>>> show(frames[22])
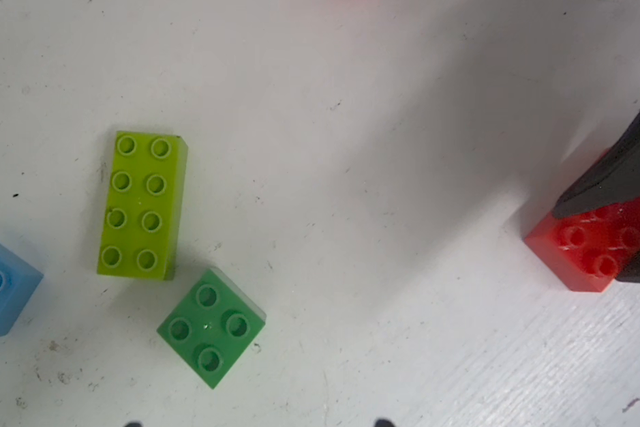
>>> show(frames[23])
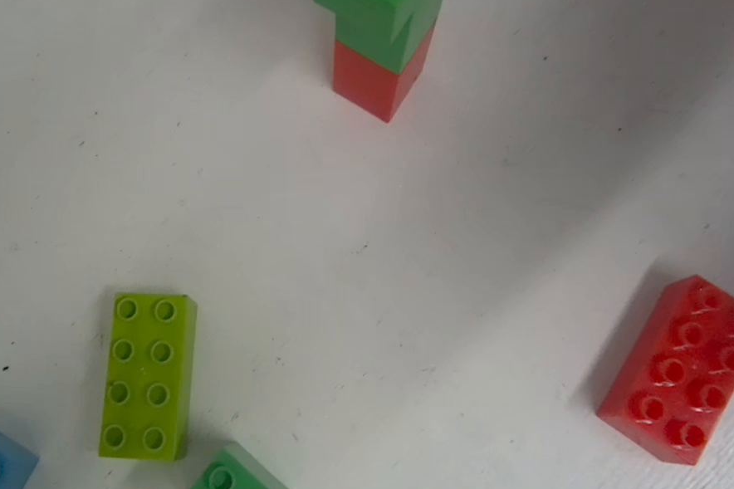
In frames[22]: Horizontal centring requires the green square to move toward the right.
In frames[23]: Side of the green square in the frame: left.
